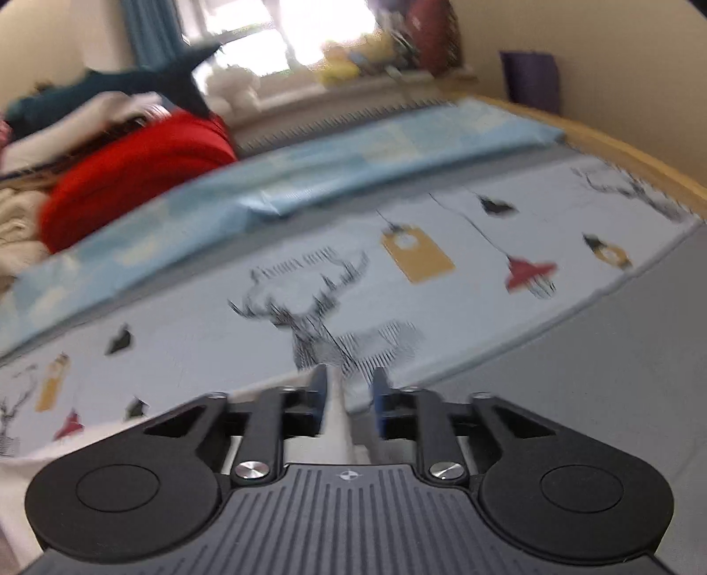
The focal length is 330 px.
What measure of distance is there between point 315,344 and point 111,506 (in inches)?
11.45

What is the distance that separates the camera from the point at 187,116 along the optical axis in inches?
29.11

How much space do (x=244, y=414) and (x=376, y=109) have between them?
127.8 centimetres

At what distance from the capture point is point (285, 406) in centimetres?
9.1

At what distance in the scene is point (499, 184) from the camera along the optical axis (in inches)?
19.98

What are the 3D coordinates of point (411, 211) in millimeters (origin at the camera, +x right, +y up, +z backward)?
(93, 131, -490)

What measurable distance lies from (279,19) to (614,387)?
7.233ft

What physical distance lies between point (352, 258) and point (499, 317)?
20.4 centimetres

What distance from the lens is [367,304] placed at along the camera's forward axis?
1.170ft

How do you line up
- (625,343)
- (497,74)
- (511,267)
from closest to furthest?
(625,343), (511,267), (497,74)

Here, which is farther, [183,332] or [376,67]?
[376,67]

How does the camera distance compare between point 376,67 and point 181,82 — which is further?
point 376,67

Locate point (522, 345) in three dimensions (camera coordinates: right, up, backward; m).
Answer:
(0.154, -0.043, -0.267)

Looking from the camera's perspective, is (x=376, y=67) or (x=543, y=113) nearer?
(x=543, y=113)

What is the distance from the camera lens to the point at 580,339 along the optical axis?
252mm

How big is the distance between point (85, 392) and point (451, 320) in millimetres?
480

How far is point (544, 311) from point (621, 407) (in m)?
0.127

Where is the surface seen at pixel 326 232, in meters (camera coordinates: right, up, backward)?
(-0.036, 0.098, -0.495)

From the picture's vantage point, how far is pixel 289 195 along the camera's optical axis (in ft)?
1.927

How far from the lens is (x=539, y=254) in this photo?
354mm

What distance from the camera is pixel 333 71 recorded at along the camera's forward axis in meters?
1.018

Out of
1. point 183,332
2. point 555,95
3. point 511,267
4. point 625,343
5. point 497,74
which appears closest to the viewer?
point 625,343

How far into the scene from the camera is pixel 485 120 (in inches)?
28.33
